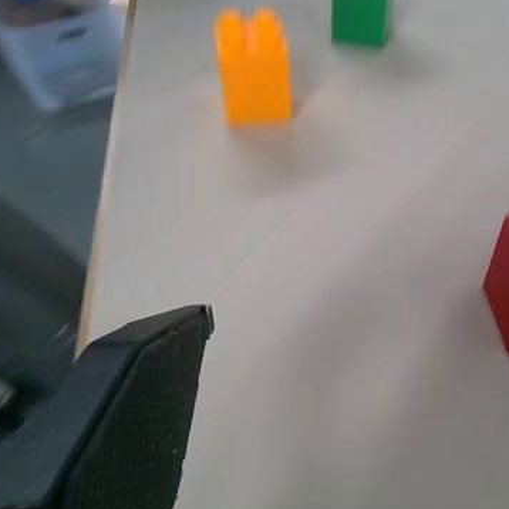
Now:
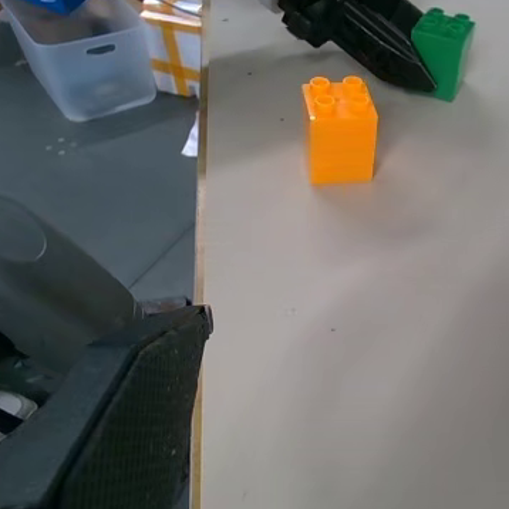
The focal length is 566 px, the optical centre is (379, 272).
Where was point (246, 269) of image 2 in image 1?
[150, 205]
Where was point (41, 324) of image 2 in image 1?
out of view
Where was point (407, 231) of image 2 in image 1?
[323, 167]
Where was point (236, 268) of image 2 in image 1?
[140, 204]
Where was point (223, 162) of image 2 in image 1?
[139, 106]
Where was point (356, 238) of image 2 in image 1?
[268, 174]
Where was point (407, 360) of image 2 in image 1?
[308, 288]
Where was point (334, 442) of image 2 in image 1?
[222, 368]
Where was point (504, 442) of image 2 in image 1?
[400, 365]
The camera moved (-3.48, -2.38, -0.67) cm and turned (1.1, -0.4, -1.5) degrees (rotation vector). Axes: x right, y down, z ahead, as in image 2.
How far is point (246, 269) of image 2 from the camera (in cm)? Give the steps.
Match in image 1: (150, 205)
Lens distortion: small
Without the rotation = (150, 205) rotated by (-1.1, 0.4, 1.5) degrees = (157, 210)
Parallax in x = 157 − 246 = -89 px
Pixels from centre = 157 − 379 = -222 px
Depth = (focal length × move right − pixels from centre × move ahead) / parallax = (566 × (-3.48) − (-222) × (-0.67)) / (-89) = (-1969.68 − 148.74) / (-89) = -2118.42 / (-89) = 23.8 cm
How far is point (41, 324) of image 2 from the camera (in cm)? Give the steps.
Match in image 1: out of view, so can't triangulate
Depth by eye ≈ 41.6 cm
